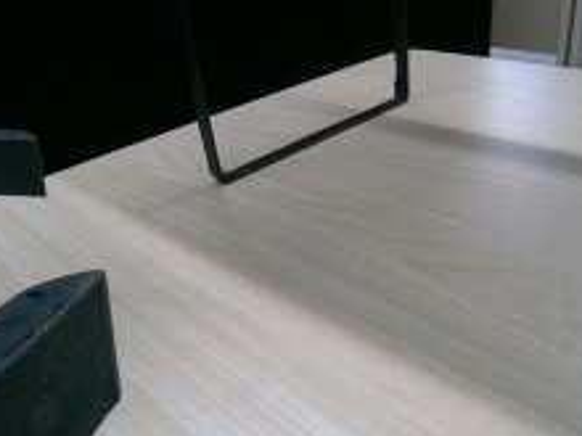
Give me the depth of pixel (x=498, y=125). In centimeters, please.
42.5
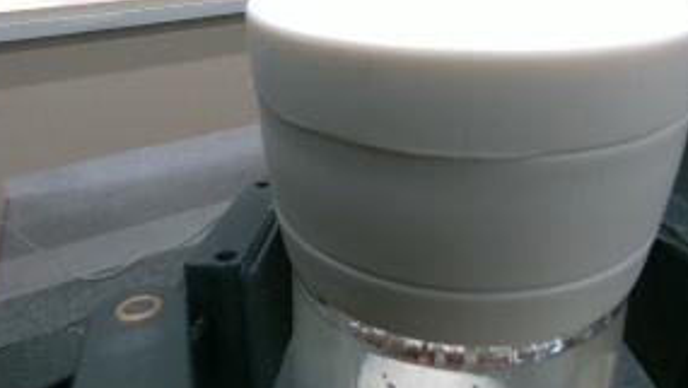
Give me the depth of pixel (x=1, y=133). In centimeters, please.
140.6
